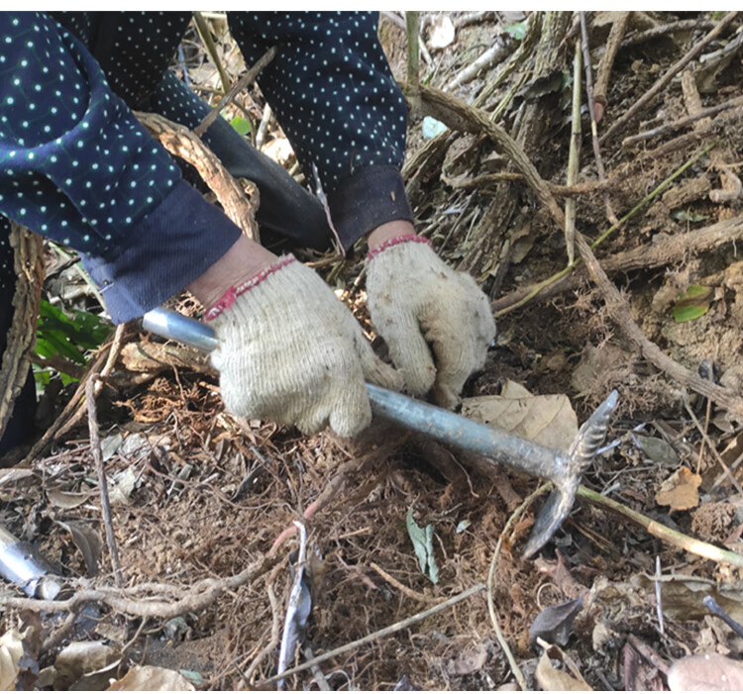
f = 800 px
Could you tell me the width of the white knit work glove at (x=295, y=352)?
(1) 2 inches
(2) 1 inch
(3) 6 inches
(4) 4 inches

4

For this image, determine the depth of the blue polka dot sleeve at (x=335, y=107).
(1) 17 inches
(2) 24 inches

2

How much does the metal digging tool at (x=459, y=431) measure along its longest side?
(1) 12 inches
(2) 24 inches
(3) 6 inches

1

